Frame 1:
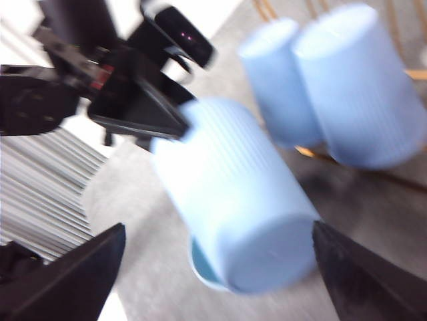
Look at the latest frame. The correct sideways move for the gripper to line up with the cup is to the right.
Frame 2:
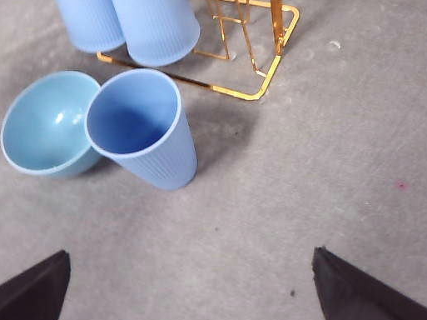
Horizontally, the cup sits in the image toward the left.
